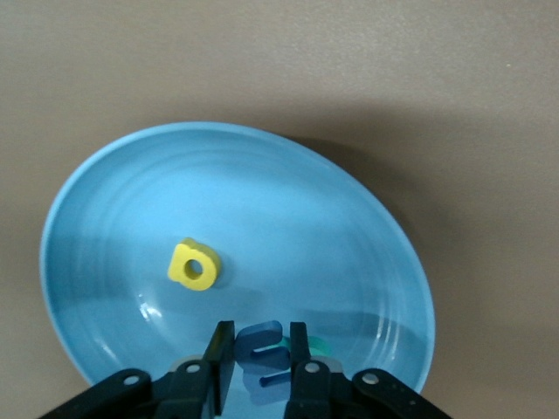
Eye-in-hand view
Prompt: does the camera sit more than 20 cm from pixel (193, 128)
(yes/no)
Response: No

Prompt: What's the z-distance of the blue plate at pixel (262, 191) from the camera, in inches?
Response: 6.2 in

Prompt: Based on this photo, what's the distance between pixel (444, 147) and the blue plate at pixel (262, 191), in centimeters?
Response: 8.2 cm

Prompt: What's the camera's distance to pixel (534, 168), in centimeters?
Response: 14.1 cm

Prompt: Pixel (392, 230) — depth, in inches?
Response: 5.3 in

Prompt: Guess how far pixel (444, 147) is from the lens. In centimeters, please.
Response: 14.5 cm

